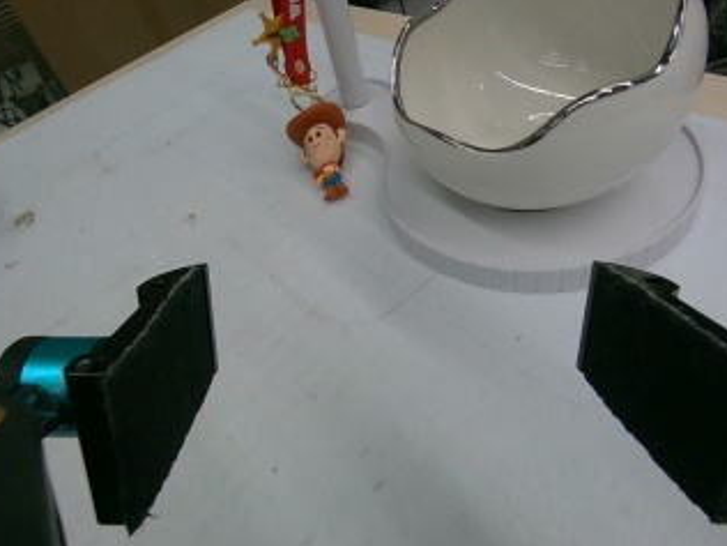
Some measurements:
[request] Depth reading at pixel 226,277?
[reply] About 28.6 centimetres.
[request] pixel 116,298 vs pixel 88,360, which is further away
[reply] Pixel 116,298.
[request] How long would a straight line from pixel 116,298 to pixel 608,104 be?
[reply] About 27.2 centimetres.
